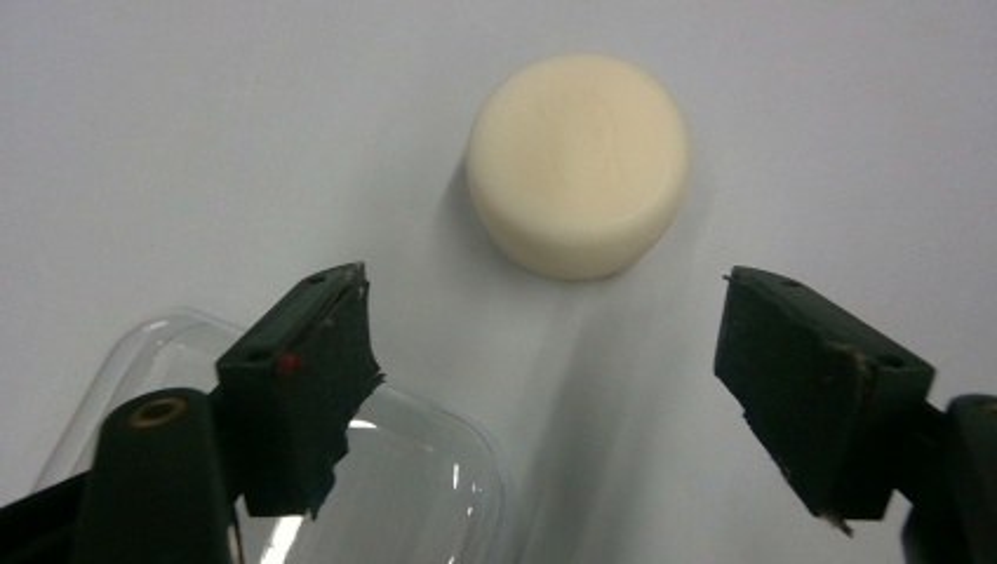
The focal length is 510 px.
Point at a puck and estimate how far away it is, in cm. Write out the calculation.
Position in the image: (577, 165)
Opposite edges: (577, 55), (577, 280)
Apparent size = 280 − 55 = 225 px
Actual size ≈ 6.8 cm
Distance from the camera = focal length × actual size / apparent size = 510 × 6.8 / 225 = 15.4 cm
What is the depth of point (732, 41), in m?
0.19
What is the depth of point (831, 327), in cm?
7.2
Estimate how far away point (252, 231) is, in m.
0.19
